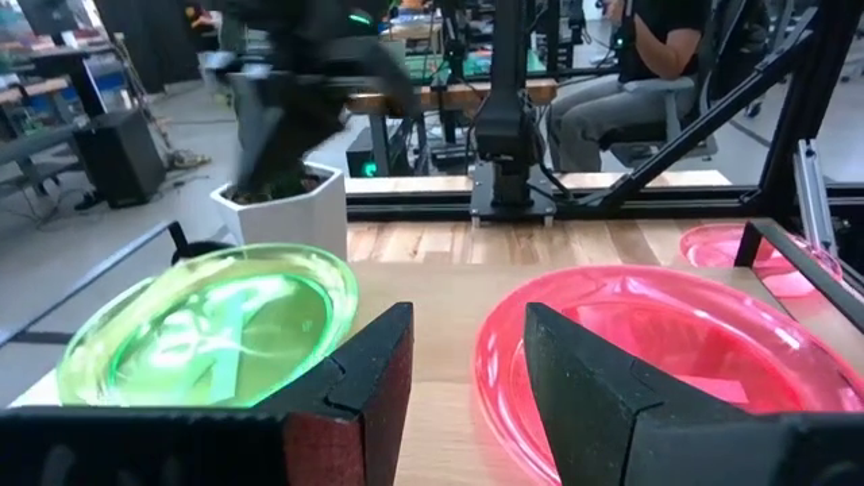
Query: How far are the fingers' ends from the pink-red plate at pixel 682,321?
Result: 6.9 inches
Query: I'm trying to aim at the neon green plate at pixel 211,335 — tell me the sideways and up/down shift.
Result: Left 5.8 inches, down 3.4 inches
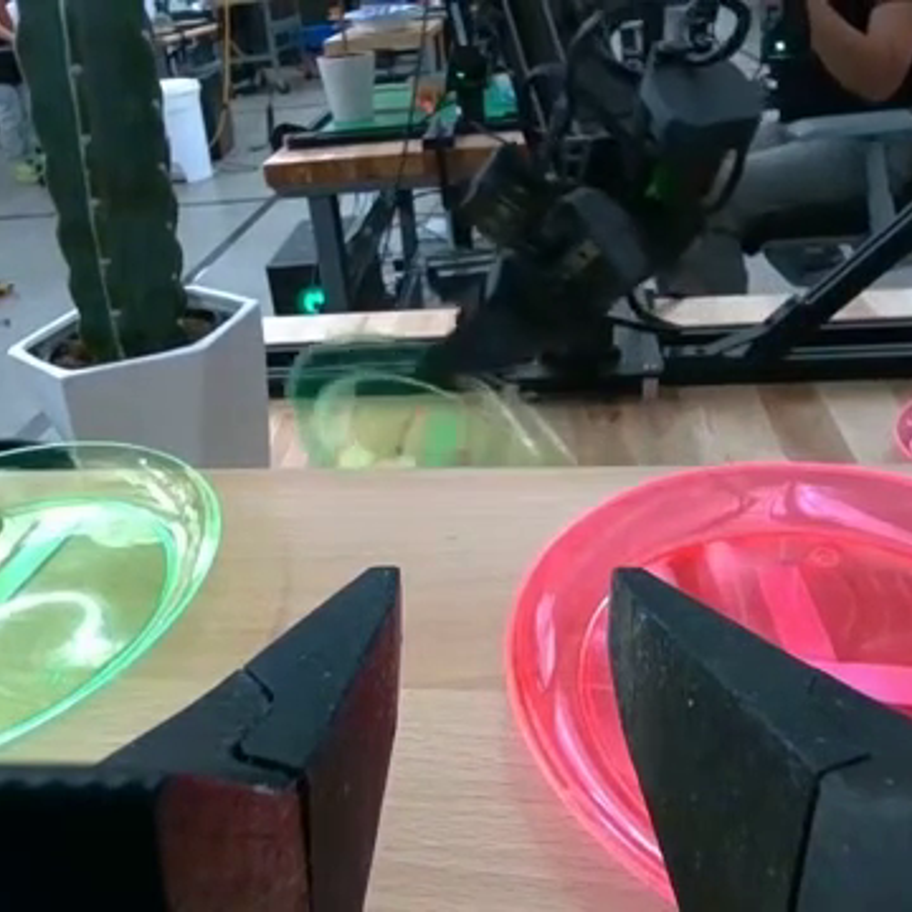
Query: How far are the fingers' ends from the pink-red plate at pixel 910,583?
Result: 6.8 inches
